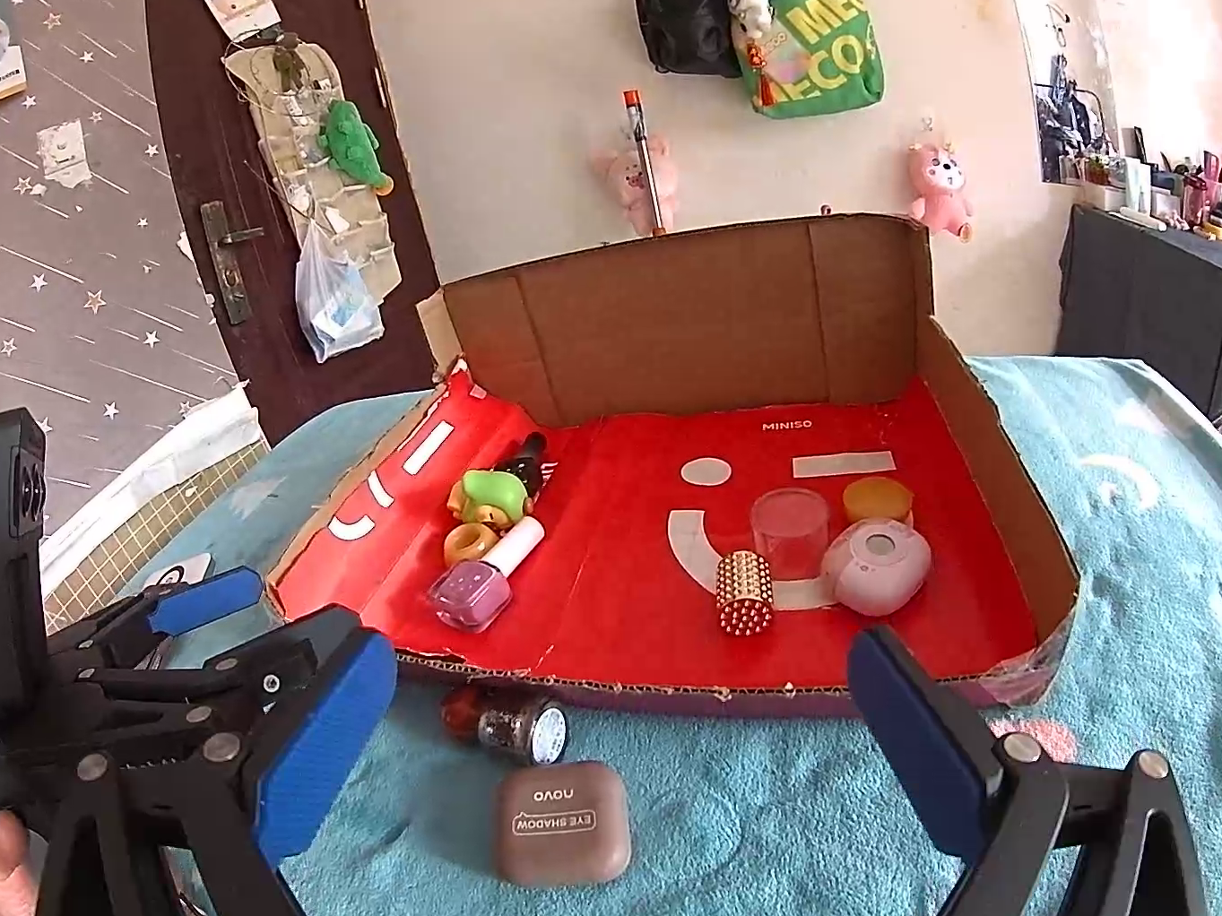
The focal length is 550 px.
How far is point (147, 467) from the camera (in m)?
0.63
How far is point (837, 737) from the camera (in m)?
0.18
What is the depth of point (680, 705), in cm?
18.9
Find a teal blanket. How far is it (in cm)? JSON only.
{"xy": [784, 880], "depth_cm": 14.0}
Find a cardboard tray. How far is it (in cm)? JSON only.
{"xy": [645, 342], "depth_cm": 39.0}
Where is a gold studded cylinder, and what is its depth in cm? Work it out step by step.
Pixel: (744, 577)
Endpoints: (745, 550), (745, 635)
Span in pixels = 635 - 550 = 85 px
Real span: about 3.7 cm
Distance = focal length * real span / span in pixels = 550 * 3.7 / 85 = 23.9 cm
